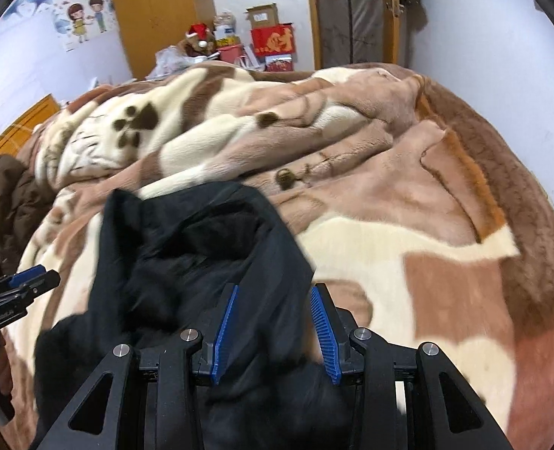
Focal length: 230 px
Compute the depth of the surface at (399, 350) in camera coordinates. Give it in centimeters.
7.0
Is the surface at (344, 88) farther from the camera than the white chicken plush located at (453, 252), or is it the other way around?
Not in view
